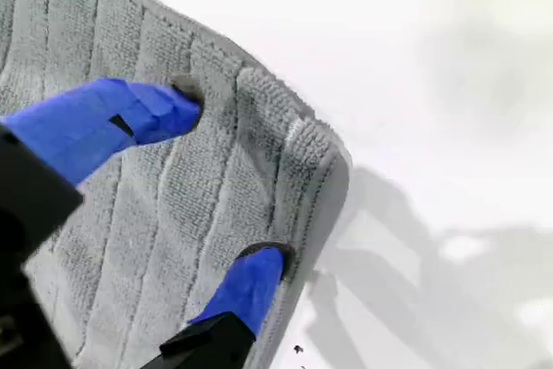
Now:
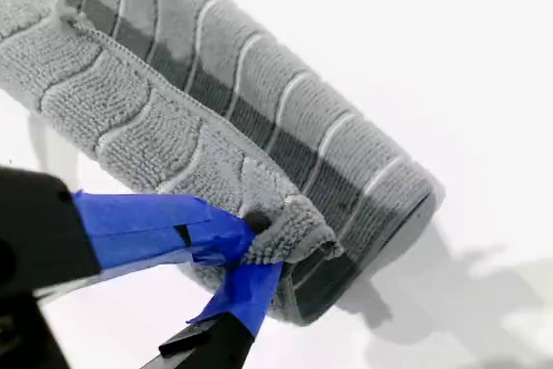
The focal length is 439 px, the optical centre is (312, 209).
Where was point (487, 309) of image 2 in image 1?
out of view
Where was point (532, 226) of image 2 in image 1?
out of view
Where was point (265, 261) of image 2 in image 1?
moved
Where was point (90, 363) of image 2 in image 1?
out of view
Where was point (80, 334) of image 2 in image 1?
out of view
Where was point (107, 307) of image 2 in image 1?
out of view
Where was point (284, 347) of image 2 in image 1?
out of view
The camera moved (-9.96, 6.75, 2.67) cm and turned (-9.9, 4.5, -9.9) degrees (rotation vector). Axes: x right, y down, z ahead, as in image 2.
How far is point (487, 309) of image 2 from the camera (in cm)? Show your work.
In image 1: out of view, so can't triangulate
Estimated depth ≈ 17.4 cm
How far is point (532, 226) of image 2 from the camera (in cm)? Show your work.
In image 1: out of view, so can't triangulate
Estimated depth ≈ 16.1 cm
